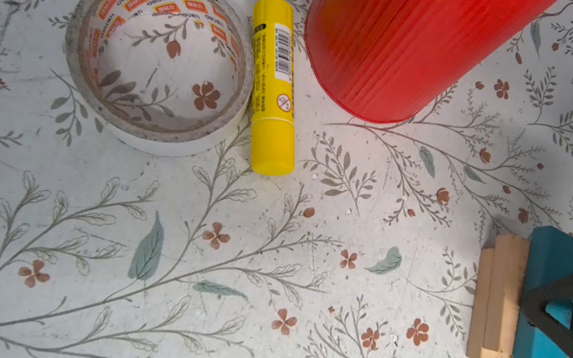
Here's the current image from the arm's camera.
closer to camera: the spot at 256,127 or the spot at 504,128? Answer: the spot at 256,127
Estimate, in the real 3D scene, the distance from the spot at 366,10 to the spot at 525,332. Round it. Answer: 8in
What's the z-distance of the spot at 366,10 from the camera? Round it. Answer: 7in
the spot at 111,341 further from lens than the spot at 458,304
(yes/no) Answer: no
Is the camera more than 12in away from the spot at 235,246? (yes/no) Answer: no
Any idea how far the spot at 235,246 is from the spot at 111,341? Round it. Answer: 3in
